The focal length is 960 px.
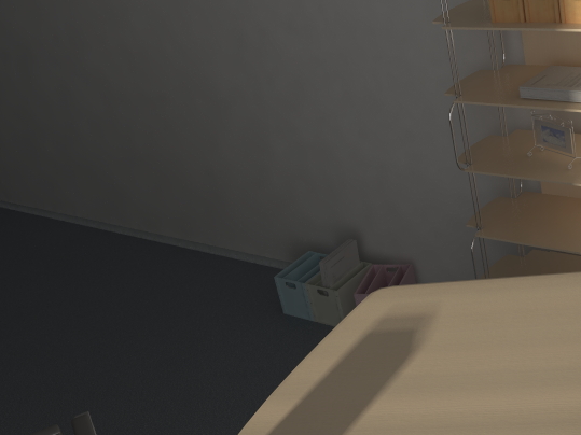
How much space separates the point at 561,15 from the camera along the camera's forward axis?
271cm

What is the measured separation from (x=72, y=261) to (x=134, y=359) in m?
1.26

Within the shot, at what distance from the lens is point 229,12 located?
165 inches

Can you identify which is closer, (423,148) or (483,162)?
(483,162)

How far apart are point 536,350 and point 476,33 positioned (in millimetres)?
2385

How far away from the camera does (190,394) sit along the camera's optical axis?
395cm

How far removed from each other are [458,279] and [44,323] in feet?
6.81

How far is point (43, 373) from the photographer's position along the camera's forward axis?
4.38m

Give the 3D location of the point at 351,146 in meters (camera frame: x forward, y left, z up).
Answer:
(4.07, -0.26, 0.30)

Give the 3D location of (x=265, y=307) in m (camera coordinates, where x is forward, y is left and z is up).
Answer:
(4.44, 0.11, -0.41)

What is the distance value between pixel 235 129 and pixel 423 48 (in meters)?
1.24

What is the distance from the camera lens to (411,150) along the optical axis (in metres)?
3.85

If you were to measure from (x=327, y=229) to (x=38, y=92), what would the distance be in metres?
2.07

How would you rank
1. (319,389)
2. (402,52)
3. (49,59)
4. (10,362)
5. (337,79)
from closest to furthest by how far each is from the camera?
(319,389) < (402,52) < (337,79) < (10,362) < (49,59)

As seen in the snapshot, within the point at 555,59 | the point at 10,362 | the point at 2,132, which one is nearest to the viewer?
the point at 555,59

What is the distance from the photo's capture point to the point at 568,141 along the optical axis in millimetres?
2980

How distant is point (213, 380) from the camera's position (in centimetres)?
400

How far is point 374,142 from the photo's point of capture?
13.0ft

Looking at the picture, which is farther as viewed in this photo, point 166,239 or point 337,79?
point 166,239

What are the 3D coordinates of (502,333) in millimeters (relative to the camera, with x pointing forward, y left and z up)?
(1224, -275, -151)

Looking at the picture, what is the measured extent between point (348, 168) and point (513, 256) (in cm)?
90

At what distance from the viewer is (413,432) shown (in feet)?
3.59

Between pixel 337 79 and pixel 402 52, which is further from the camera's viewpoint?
pixel 337 79
